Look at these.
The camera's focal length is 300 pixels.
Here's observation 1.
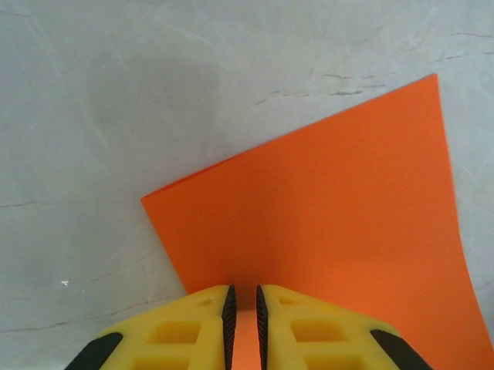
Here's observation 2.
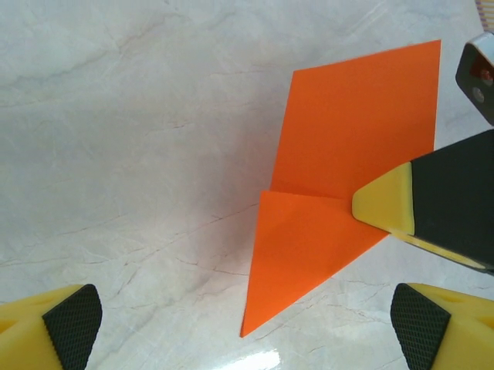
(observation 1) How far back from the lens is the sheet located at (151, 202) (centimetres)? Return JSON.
{"value_cm": 8.0}
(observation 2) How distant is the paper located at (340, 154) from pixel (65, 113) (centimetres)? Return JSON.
{"value_cm": 18.5}
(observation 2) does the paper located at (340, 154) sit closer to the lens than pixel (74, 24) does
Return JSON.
{"value": true}
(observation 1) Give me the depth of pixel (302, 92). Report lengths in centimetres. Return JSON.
{"value_cm": 8.3}
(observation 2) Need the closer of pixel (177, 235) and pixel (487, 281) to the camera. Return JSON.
{"value": "pixel (177, 235)"}
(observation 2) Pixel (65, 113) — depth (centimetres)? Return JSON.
{"value_cm": 20.6}
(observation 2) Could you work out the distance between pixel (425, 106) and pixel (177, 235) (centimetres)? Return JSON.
{"value_cm": 18.5}
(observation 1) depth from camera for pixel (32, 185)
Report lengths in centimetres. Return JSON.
{"value_cm": 7.2}
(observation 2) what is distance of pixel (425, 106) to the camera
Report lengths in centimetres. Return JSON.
{"value_cm": 18.2}
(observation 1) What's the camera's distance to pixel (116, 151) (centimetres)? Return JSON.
{"value_cm": 7.5}
